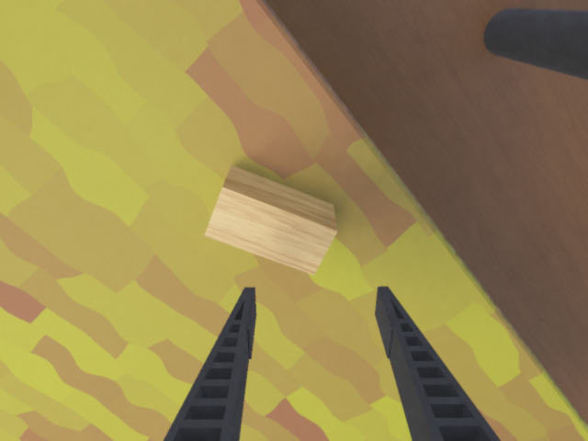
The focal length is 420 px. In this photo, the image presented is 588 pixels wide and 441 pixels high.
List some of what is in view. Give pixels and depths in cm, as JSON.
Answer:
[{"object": "block", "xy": [272, 220], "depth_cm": 20.7}]

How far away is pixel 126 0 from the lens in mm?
190

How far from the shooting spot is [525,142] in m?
0.969

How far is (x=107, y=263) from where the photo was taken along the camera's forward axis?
0.256m

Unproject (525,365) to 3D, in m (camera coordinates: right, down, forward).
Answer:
(0.161, 0.101, 0.293)

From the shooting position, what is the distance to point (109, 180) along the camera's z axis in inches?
9.10

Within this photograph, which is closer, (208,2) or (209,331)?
(208,2)

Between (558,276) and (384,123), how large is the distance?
661 mm

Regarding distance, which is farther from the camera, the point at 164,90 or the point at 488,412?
the point at 488,412

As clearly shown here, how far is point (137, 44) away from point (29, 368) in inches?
9.53

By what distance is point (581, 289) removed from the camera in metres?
1.160

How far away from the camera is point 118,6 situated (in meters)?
0.191

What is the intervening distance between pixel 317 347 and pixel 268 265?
0.244 feet

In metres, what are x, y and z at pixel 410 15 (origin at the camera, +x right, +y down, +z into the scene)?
(0.235, -0.416, 0.849)

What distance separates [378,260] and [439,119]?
0.787 meters

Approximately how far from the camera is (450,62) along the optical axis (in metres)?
0.889

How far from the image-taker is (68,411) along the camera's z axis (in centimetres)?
31.9

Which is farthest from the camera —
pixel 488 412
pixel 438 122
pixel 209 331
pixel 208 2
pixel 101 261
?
pixel 438 122
